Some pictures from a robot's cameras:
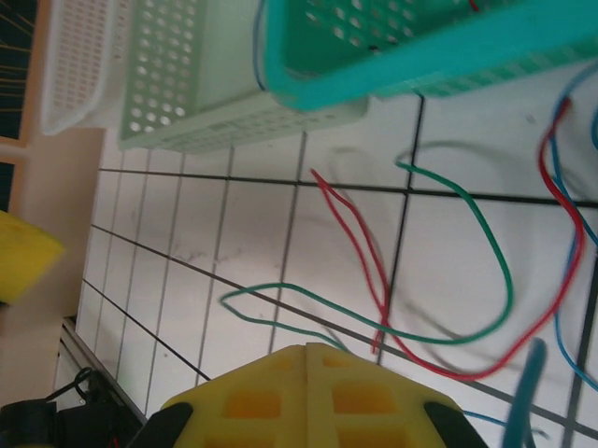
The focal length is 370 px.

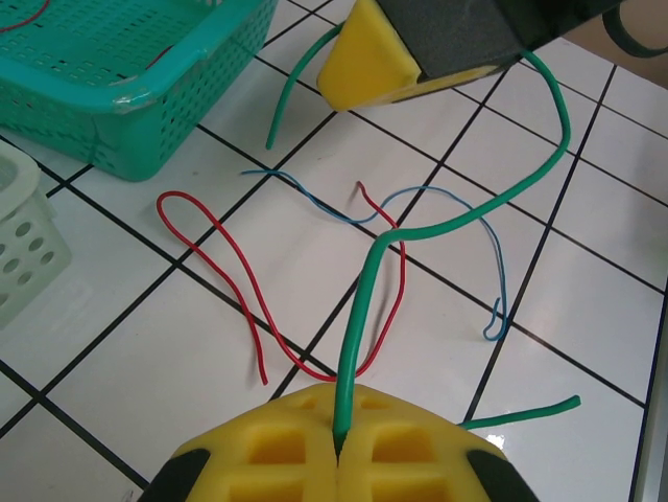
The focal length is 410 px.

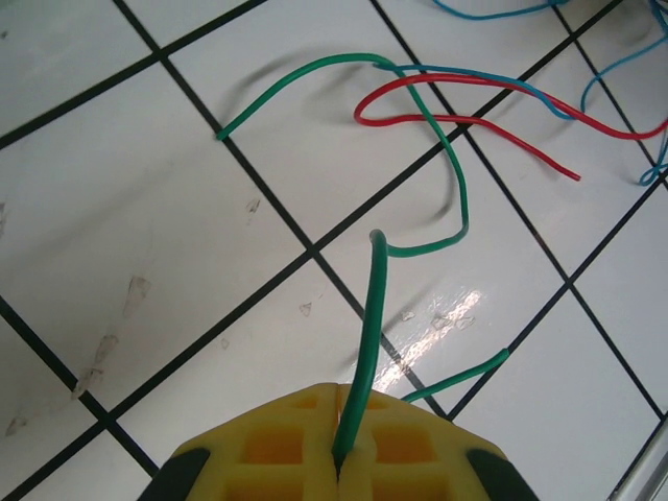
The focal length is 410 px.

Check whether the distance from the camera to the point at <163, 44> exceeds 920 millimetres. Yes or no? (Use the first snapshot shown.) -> No.
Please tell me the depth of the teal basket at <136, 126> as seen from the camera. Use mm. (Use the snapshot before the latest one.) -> 227
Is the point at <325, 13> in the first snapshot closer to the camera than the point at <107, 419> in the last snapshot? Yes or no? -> No.
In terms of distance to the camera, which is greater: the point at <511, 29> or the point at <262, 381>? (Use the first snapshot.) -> point at <511, 29>
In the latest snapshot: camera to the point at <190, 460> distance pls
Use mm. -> 62
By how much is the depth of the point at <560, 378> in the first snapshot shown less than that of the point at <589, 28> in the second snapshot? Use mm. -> 334
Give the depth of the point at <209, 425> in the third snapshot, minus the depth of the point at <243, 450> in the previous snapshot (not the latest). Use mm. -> 91
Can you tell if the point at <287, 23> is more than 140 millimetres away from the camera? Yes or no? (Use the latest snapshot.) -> Yes.
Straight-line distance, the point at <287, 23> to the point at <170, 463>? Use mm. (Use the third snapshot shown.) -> 179
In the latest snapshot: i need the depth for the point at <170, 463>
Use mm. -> 62
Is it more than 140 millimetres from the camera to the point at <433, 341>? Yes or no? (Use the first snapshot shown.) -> Yes.
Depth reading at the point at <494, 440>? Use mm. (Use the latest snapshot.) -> 195
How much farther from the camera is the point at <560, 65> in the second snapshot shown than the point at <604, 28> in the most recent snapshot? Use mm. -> 213
